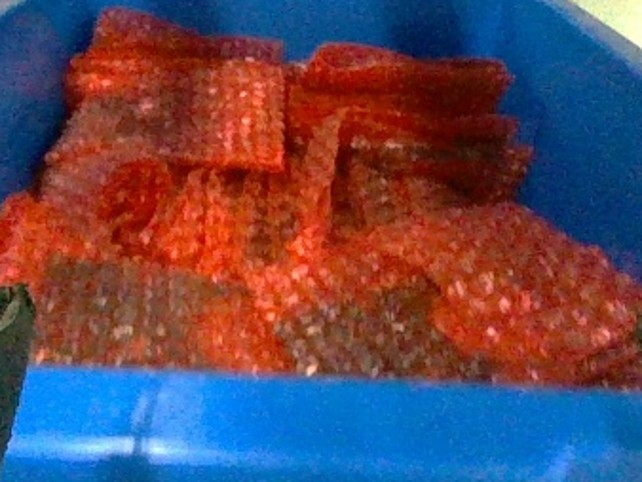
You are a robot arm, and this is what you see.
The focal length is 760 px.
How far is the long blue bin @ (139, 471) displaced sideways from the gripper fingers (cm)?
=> 3.1 cm to the left to line up with the long blue bin @ (139, 471).
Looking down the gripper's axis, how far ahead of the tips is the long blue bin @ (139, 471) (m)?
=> Roughly 0.006 m ahead of the tips.
